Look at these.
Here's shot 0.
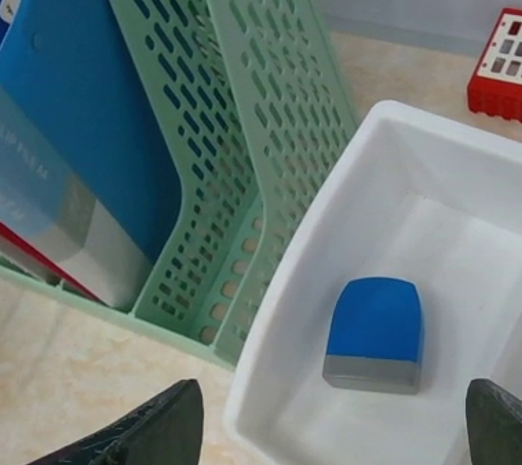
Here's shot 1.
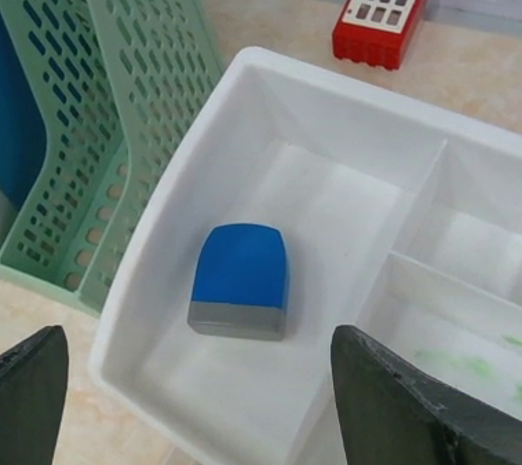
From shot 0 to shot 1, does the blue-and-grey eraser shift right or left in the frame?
Left
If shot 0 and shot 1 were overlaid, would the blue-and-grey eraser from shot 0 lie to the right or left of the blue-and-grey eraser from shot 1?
Right
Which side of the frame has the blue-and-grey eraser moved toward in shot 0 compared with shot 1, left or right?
Right
